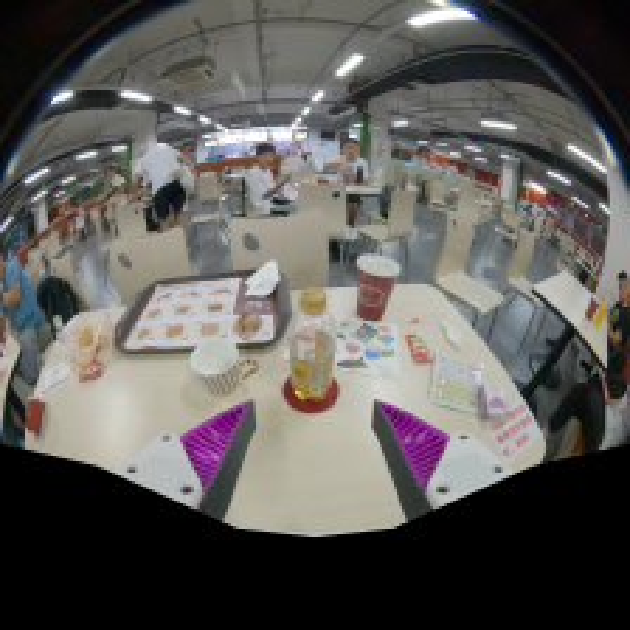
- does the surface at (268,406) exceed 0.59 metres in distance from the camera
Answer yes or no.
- No.
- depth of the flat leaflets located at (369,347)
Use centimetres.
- Around 46.5 centimetres.
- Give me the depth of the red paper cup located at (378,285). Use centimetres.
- Around 46.8 centimetres.
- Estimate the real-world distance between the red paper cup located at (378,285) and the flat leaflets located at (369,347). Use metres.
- Around 0.121 metres.
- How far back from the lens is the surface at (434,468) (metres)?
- Around 0.074 metres.
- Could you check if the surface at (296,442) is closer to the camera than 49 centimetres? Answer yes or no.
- Yes.
